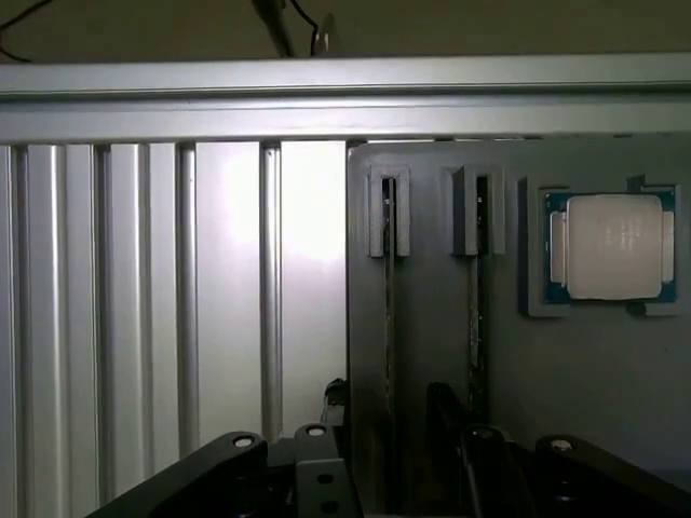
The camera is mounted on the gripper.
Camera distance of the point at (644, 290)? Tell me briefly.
About 16.7 centimeters from the camera.
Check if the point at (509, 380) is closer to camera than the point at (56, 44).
Yes
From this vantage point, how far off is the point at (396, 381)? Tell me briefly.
I'd say 18.3 centimeters.
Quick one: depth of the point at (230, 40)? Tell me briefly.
About 104.3 centimeters from the camera.
